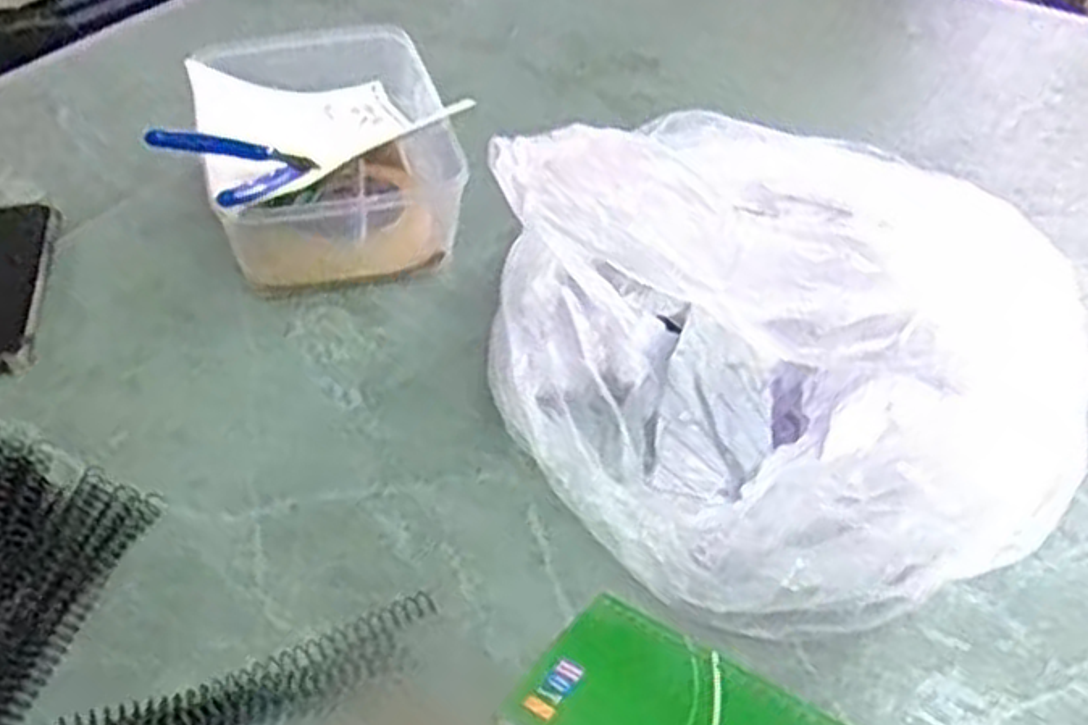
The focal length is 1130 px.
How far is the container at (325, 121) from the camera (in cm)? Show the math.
Endpoints: (204, 186), (460, 143)
Real size ≈ 17.6 cm
Size in pixels = √((460 - 204)² + (186 - 143)²) = 260 px
Distance = focal length · real size / size in pixels = 1130 · 17.6 / 260 = 76.5 cm
